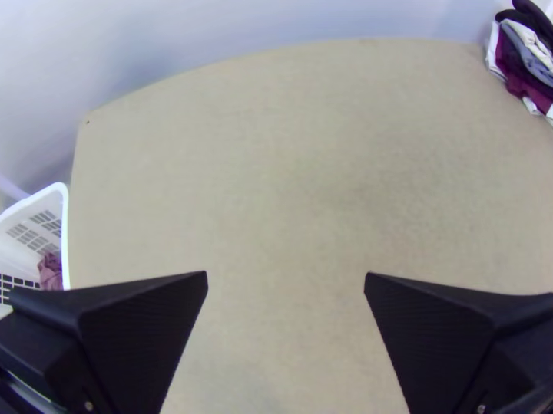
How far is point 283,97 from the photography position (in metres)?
0.38

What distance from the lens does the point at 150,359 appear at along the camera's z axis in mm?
61

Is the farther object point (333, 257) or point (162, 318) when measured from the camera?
point (333, 257)

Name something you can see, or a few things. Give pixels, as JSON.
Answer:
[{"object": "white laundry basket", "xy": [1, 244]}, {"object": "pinkish cloth", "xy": [52, 270]}]

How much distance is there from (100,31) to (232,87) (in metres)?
0.29

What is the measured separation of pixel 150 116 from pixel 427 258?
461 millimetres

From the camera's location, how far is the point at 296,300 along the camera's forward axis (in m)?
0.28

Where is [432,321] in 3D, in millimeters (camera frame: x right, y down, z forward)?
(44, 32, 60)

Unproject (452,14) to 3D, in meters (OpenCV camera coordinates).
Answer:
(0.465, -0.524, 0.445)

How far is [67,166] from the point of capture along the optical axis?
0.57 meters

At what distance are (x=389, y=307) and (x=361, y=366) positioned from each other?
22.0 cm

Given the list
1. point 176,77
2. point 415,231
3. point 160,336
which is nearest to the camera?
point 160,336

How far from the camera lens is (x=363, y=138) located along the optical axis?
348 millimetres

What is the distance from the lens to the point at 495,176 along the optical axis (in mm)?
318

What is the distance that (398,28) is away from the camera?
1.621ft

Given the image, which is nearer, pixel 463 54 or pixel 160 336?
pixel 160 336

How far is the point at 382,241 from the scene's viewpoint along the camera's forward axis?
295 mm

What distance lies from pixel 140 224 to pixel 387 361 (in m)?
0.35
